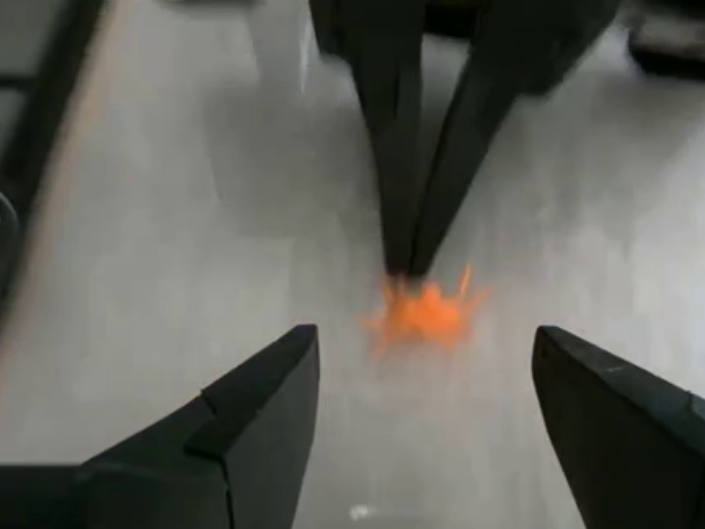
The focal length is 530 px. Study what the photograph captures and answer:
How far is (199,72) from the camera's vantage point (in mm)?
196

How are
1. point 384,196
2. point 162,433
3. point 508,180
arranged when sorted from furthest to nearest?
point 508,180 → point 384,196 → point 162,433

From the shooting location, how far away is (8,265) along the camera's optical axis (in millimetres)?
149

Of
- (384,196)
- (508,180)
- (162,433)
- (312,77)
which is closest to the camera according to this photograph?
(162,433)

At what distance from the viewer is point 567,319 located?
0.136 meters

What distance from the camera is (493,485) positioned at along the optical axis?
11.8 cm

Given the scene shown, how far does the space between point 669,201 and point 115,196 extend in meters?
0.168

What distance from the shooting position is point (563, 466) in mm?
92

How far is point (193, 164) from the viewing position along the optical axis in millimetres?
173

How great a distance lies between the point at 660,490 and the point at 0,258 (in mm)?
157

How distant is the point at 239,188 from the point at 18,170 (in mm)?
69

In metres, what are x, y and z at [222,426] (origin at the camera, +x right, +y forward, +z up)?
(-0.016, 0.067, -0.020)

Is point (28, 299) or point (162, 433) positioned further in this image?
point (28, 299)

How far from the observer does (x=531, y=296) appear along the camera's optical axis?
0.141 metres

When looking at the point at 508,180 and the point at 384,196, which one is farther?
the point at 508,180

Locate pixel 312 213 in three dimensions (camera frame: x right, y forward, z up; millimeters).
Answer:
(-12, 160, 15)

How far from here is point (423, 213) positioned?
135 mm

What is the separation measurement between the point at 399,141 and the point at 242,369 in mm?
74

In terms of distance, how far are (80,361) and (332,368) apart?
6.5 cm

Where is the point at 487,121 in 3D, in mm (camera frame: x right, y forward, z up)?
(34, 132, 36)

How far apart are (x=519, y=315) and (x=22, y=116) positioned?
174 mm

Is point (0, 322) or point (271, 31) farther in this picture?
point (271, 31)

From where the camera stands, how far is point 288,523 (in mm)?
85
